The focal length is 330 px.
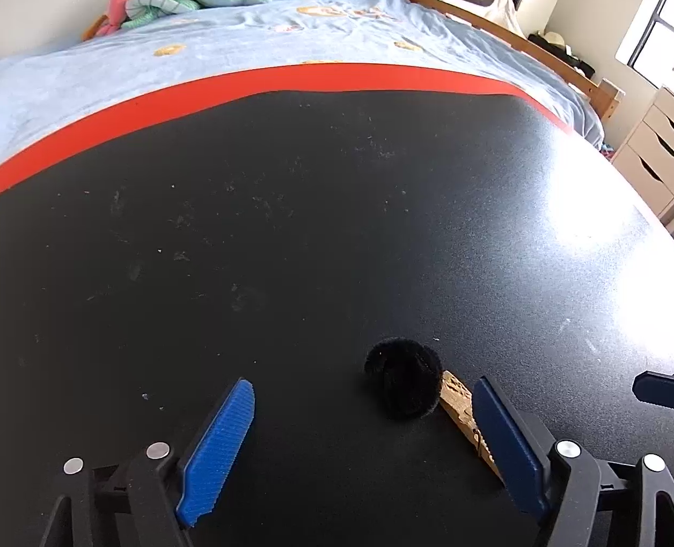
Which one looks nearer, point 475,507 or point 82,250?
point 475,507

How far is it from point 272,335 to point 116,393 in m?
0.07

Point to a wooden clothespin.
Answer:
(467, 417)

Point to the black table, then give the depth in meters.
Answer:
(251, 230), 0.164 meters

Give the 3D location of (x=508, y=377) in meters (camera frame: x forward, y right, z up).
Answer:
(0.133, 0.080, -0.048)

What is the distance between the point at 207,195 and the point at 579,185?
0.32m

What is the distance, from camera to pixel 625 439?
0.11 m

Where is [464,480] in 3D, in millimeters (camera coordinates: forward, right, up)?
(105, 50, -82)

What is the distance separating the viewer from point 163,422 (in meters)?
0.11

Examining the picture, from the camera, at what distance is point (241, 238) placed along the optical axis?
160mm

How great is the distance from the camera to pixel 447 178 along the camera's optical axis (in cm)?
21.1

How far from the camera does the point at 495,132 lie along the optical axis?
27.3 cm

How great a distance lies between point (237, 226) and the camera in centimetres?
16.4

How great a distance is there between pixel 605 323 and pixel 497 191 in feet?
0.40

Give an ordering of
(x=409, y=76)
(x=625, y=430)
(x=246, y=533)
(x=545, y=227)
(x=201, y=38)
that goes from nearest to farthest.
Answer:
(x=246, y=533) → (x=625, y=430) → (x=545, y=227) → (x=409, y=76) → (x=201, y=38)

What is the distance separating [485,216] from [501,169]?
7.1cm

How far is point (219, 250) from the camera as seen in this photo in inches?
6.09

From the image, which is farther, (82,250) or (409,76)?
(409,76)

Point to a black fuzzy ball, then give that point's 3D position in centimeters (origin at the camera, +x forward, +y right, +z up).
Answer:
(403, 384), at (11.2, 2.4, -4.0)

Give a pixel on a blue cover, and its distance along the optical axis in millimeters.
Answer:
[263,36], 549 millimeters

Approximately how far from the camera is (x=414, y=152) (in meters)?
0.22
